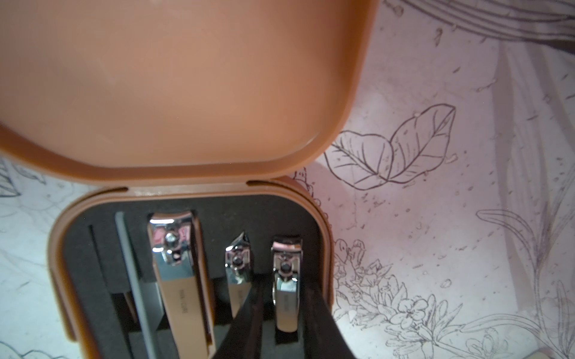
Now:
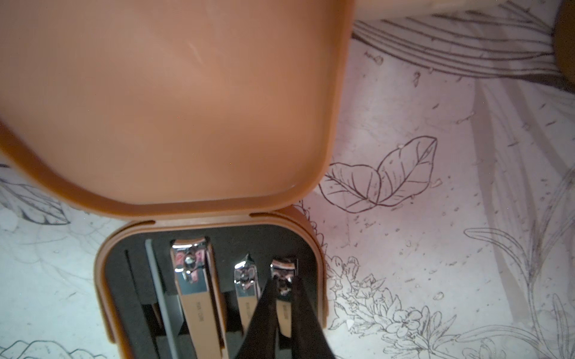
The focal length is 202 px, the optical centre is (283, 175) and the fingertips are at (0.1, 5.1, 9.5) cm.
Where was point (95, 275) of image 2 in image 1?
[49, 256]
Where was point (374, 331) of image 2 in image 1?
[377, 323]
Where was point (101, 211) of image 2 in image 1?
[58, 173]
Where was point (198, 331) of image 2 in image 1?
[180, 326]
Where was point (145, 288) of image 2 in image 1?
[115, 273]
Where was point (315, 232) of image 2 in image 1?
[319, 211]
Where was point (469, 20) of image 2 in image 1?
out of view
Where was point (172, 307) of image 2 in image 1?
[150, 297]
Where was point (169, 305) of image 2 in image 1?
[146, 295]
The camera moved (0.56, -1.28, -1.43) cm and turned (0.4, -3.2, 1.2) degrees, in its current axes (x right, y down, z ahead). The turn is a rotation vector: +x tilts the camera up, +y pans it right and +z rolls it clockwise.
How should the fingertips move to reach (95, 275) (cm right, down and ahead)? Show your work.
In image 1: (49, 256)
Lens distortion: small
With the camera's turn undone = (49, 256) rotated by (-0.4, 3.2, -1.2) degrees = (75, 257)
Parallax in x = 75 − 95 = -20 px
Pixels from centre = 75 − 283 = -208 px
Depth = (focal length × move right − pixels from centre × move ahead) / parallax = (202 × 0.56 − (-208) × (-1.43)) / (-20) = (113.12 − 297.44) / (-20) = -184.32 / (-20) = 9.2 cm
Right of the camera ≈ -8.6 cm
Down from the camera ≈ 4.3 cm
Offset = (right, down, depth) − fingertips = (-8.6, 4.3, 9.2) − (0.1, 5.1, 9.5) = (-8.7, -0.8, -0.3) cm
Between the fingers? no
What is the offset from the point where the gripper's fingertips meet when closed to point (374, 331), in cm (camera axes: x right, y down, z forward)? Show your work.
In image 1: (377, 323)
Lens distortion: small
With the camera's turn undone = (377, 323) rotated by (-0.4, 3.2, -1.2) degrees = (395, 327)
Parallax in x = 395 − 374 = 21 px
Pixels from centre = 395 − 283 = 112 px
Depth = (focal length × move right − pixels from centre × move ahead) / parallax = (202 × 0.56 − 112 × (-1.43)) / 21 = (113.12 − (-160.16)) / 21 = 273.28 / 21 = 13.0 cm
Right of the camera ≈ 5.9 cm
Down from the camera ≈ 9.4 cm
Offset = (right, down, depth) − fingertips = (5.9, 9.4, 13.0) − (0.1, 5.1, 9.5) = (5.8, 4.3, 3.5) cm
Between the fingers? no
